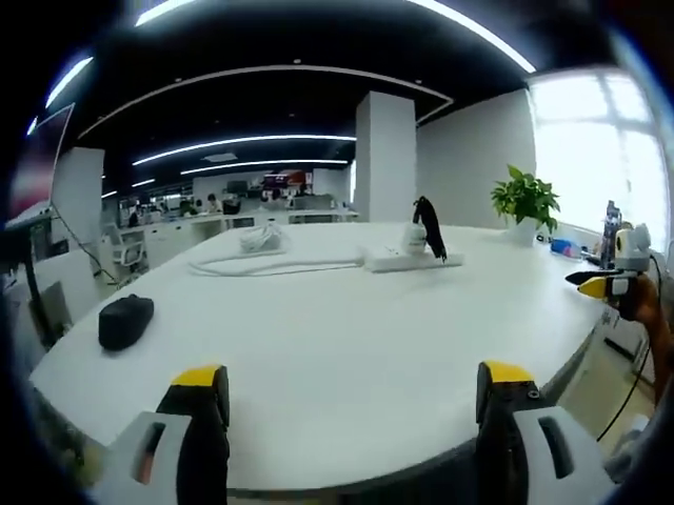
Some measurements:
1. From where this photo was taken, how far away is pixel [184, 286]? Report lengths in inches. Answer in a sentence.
Pixel [184, 286] sits about 10.7 in away.
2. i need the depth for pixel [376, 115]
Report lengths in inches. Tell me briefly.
Somewhere near 102.4 in.
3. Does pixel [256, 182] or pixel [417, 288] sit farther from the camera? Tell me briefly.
Pixel [256, 182], by depth.
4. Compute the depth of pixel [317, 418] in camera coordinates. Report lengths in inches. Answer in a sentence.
Its depth is about 3.9 in.
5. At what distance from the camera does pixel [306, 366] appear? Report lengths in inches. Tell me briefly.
Close to 5.7 in.
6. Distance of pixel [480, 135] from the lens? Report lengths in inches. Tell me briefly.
90.5 in from the camera.
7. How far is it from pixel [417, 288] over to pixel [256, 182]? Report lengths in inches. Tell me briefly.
About 217.7 in, straight-line.
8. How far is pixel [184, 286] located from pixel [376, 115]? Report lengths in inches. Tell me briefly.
About 126.4 in, straight-line.
